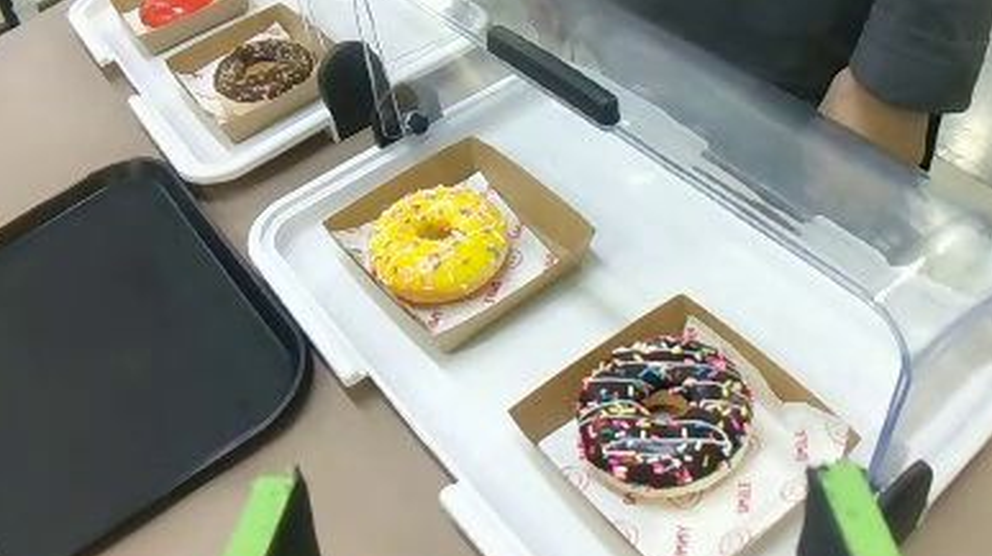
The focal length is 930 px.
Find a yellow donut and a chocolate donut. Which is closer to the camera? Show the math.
Yellow donut: at (444, 237), depth ≈ 60.2 cm
Chocolate donut: at (665, 413), depth ≈ 46.8 cm
Comparison: 46.8 < 60.2
Answer: chocolate donut
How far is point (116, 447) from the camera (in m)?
0.544
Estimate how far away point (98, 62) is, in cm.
89.7
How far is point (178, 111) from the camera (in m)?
0.787
